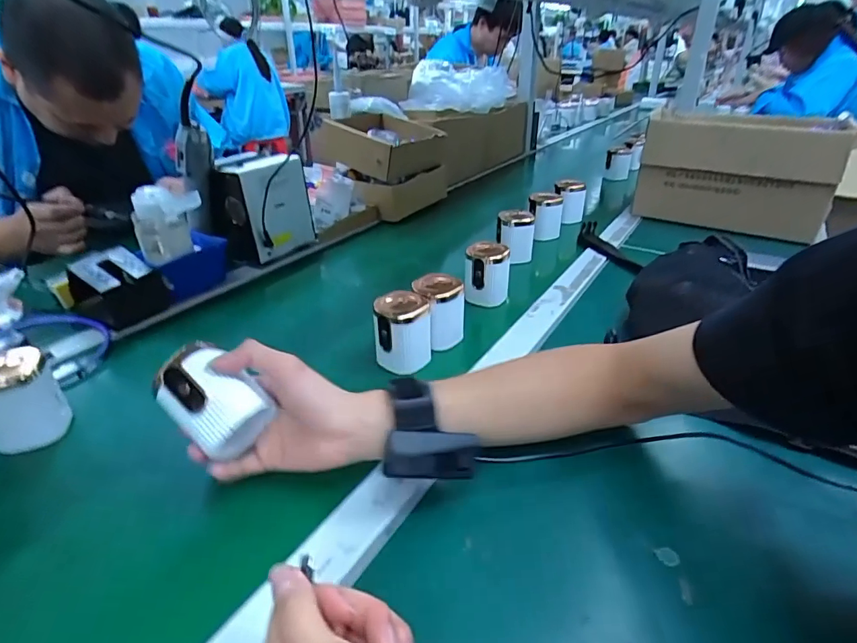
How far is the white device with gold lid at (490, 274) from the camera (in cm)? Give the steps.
Edges: (487, 241), (487, 308)
Actual size ~ 9.0 cm
Size in pixels = 308 - 241 = 67 px
Focal length ~ 470 px
Depth = focal length * actual size / size in pixels = 470 * 9.0 / 67 = 63.1 cm
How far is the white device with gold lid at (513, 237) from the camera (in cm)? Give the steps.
Edges: (515, 209), (515, 264)
Actual size ~ 9.1 cm
Size in pixels = 264 - 209 = 55 px
Depth = focal length * actual size / size in pixels = 470 * 9.1 / 55 = 77.8 cm
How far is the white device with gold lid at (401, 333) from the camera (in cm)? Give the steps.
Edges: (401, 290), (401, 375)
Actual size ~ 9.3 cm
Size in pixels = 375 - 290 = 85 px
Depth = focal length * actual size / size in pixels = 470 * 9.3 / 85 = 51.4 cm
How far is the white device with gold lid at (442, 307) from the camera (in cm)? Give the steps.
Edges: (428, 273), (453, 348)
Actual size ~ 9.2 cm
Size in pixels = sqrt((453 - 428)**2 + (348 - 273)**2) = 79 px
Depth = focal length * actual size / size in pixels = 470 * 9.2 / 79 = 54.7 cm
